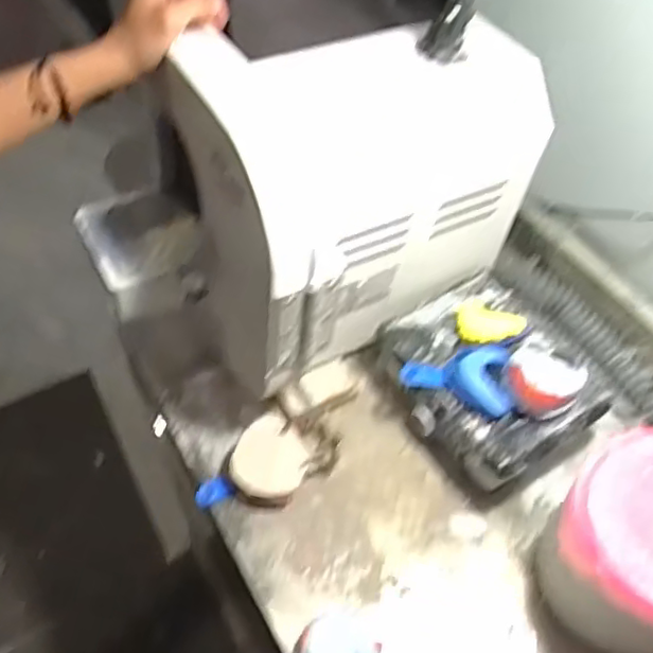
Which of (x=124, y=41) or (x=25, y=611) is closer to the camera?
(x=124, y=41)

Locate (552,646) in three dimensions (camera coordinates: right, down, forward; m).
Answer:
(0.211, 0.298, 0.643)

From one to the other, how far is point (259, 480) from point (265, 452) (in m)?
0.031

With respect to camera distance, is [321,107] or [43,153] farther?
[43,153]

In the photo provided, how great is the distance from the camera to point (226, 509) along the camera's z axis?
2.310 ft

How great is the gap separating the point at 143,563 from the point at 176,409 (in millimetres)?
880

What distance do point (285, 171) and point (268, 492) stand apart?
0.316m

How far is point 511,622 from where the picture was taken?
2.098 ft

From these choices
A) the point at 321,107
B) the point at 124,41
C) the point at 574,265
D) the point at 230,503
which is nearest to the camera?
the point at 124,41

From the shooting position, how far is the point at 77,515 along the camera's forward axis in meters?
1.577

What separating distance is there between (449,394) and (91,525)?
117.2cm

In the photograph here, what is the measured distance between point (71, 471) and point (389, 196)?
1.309 meters

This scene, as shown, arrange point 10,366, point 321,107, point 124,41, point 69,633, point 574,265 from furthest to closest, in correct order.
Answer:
point 10,366 → point 69,633 → point 574,265 → point 321,107 → point 124,41

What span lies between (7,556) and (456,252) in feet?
4.272

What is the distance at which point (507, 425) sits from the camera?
2.206ft

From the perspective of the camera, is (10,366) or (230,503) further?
(10,366)

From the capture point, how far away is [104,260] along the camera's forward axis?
67.1cm

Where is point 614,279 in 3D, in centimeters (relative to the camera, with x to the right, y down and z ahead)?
(32.1, -5.3, 75.9)

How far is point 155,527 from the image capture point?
5.090 feet

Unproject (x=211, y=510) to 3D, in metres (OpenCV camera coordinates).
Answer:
(-0.121, 0.192, 0.704)

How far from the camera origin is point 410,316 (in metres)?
0.755

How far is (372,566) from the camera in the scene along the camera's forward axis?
677 mm

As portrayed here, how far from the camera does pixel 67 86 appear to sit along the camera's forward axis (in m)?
0.553
